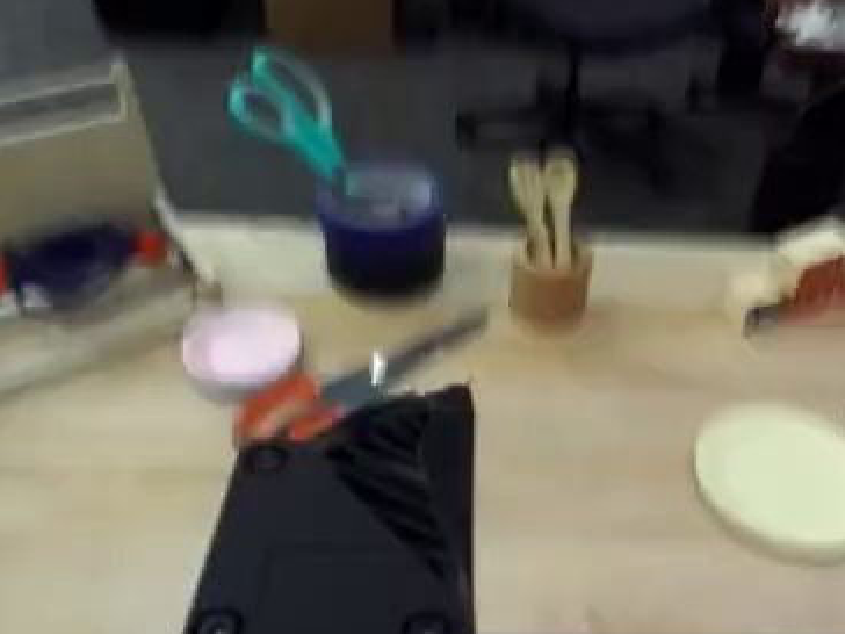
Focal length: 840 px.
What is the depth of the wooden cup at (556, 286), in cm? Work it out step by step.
Real span ≈ 5.6 cm
Edges: (511, 286), (588, 286)
Span in pixels = 588 − 511 = 77 px
Distance = focal length × real span ÷ span in pixels = 840 × 5.6 ÷ 77 = 61.1 cm
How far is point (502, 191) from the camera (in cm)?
247.4
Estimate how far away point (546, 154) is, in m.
2.593
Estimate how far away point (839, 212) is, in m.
2.373
